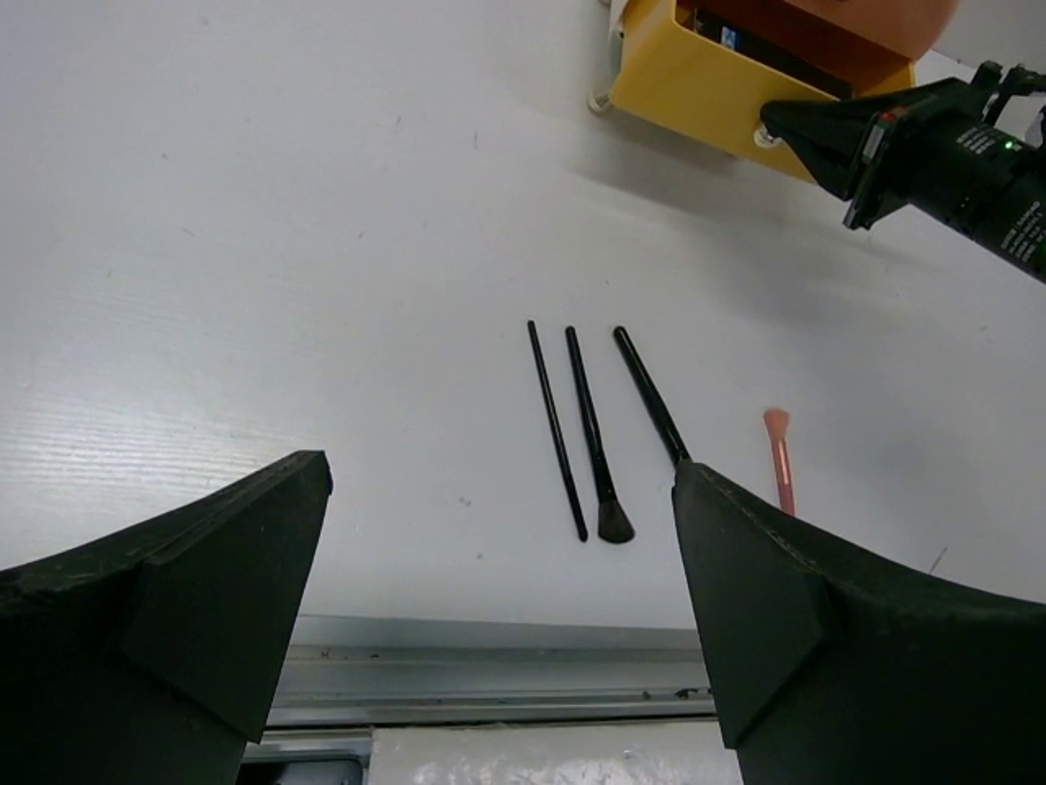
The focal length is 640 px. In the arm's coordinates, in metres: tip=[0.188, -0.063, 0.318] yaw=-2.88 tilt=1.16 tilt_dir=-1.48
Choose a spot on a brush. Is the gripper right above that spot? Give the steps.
Brush: at (615, 530)
Spot straight below the gripper: (345, 525)
Gap right in the picture ≈ 0.201 m
Gap up in the picture ≈ 0.002 m
Picture right, in the arm's axes = (cos(yaw), sin(yaw)) = (cos(-2.88), sin(-2.88)) = (-0.966, -0.259)
Picture up, in the arm's axes = (-sin(yaw), cos(yaw)) = (0.259, -0.966)
Move = gap right * picture right + gap up * picture up = 0.201 * (-0.966, -0.259) + 0.002 * (0.259, -0.966) = (-0.194, -0.054) m
Goal = tip + move = (0.188, -0.063) + (-0.194, -0.054) = (-0.006, -0.117) m
Distance to move = sqrt((-0.194)^2 + (-0.054)^2) = 0.201 m
Lined up (within 0.02 m)? 0.201 >= 0.02, so no
